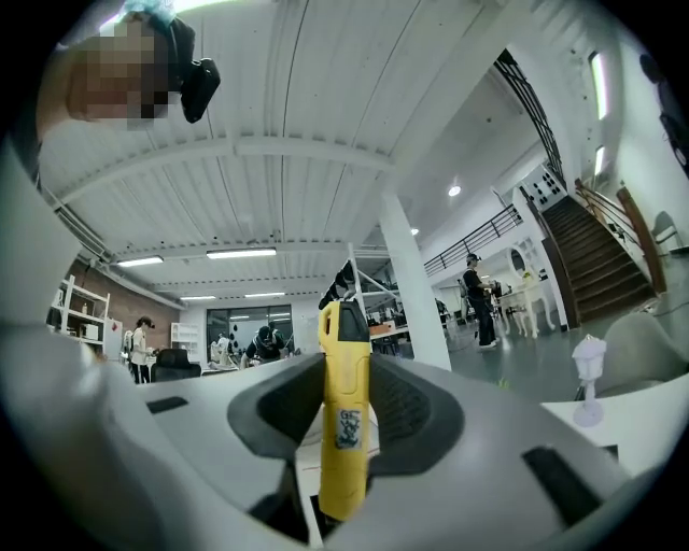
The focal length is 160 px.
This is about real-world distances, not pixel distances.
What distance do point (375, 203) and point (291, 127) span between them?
1.380 meters

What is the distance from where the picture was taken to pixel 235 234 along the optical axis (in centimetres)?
254.7

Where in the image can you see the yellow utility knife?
(342, 431)

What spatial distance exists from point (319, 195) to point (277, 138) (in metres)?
0.997

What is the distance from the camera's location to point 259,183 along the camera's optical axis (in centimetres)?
178.8

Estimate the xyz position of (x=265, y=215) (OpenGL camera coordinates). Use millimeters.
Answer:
(-1313, 945, -2344)

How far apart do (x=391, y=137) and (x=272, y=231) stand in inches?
93.04

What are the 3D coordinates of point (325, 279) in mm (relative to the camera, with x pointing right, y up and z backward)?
(-731, -143, -5331)

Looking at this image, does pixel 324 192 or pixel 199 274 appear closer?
pixel 324 192

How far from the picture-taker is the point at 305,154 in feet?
4.567

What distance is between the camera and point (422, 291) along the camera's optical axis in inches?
59.98

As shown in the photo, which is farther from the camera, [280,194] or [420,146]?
[280,194]

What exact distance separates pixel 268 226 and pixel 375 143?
2.082 m

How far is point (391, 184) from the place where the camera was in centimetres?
184.3

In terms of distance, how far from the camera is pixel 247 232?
102.85 inches

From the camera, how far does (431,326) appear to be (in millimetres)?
1408

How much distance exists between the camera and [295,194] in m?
2.094

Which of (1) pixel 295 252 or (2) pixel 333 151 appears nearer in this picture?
(2) pixel 333 151
